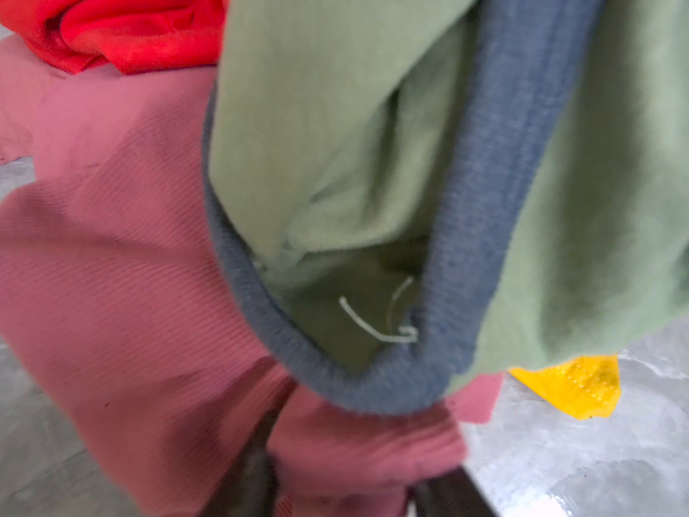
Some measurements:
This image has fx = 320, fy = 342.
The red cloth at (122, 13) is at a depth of 0.147 meters.
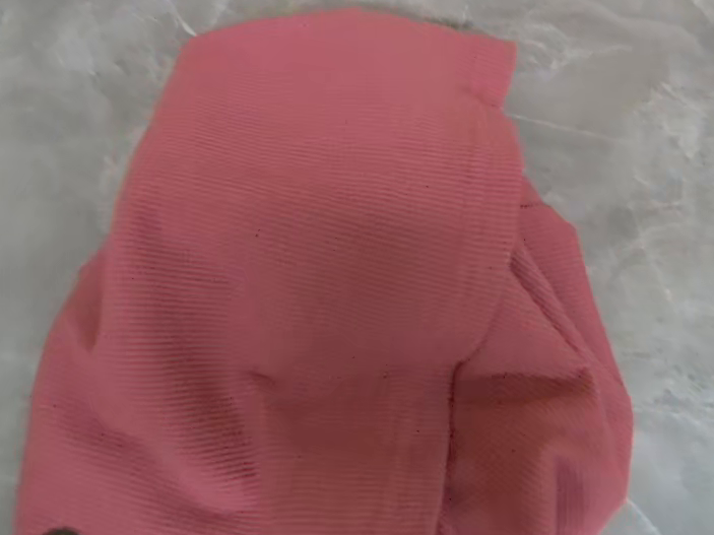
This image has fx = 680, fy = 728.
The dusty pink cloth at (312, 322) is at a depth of 0.219 meters.
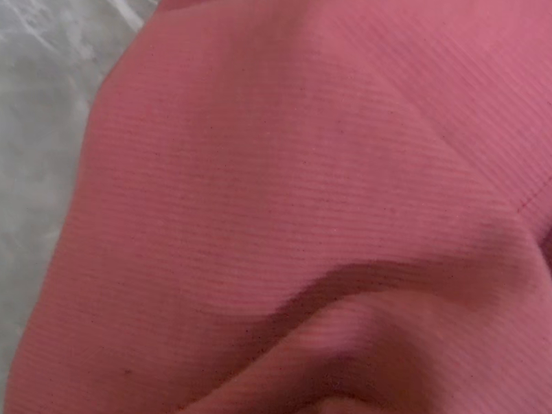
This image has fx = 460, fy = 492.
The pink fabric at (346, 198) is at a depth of 0.095 meters.
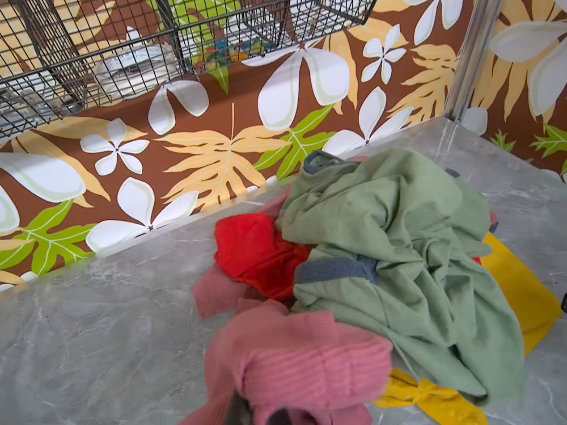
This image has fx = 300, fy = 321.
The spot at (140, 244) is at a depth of 0.536 meters.
